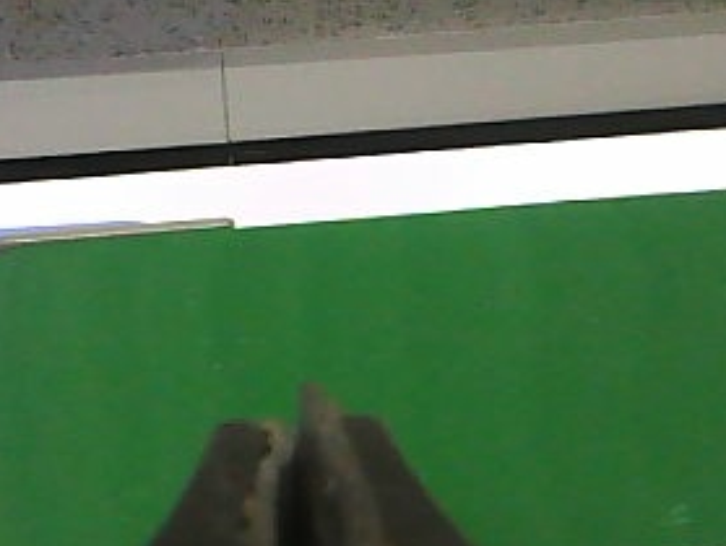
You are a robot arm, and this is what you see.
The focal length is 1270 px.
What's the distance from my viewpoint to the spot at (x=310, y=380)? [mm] That's 320 mm.
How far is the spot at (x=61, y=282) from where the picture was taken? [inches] 14.4 in or so.
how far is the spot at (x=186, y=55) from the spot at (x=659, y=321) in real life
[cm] About 29.4 cm, straight-line.
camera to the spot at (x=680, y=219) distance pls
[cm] Estimated at 37.7 cm.
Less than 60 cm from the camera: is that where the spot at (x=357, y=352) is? Yes.
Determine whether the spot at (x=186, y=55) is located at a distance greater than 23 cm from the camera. Yes.
